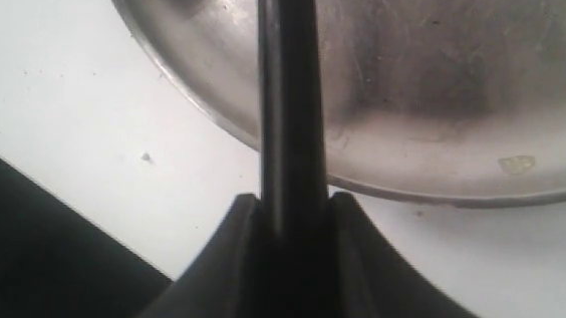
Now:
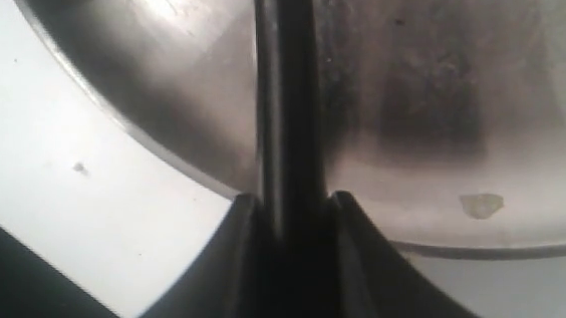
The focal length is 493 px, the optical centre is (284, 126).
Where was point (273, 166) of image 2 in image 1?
moved
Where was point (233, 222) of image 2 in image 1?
on the gripper
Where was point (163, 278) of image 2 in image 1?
hidden
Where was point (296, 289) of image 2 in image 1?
moved
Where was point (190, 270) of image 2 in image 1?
on the gripper
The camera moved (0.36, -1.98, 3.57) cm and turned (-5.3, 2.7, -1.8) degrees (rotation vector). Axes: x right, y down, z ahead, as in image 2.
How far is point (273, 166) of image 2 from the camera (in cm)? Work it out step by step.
Match in image 1: it moved, so can't triangulate
Depth by eye ≈ 10.8 cm
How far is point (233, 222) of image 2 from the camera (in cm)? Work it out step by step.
Match in image 1: it moves with the camera, so can't triangulate
Depth by eye ≈ 10.8 cm
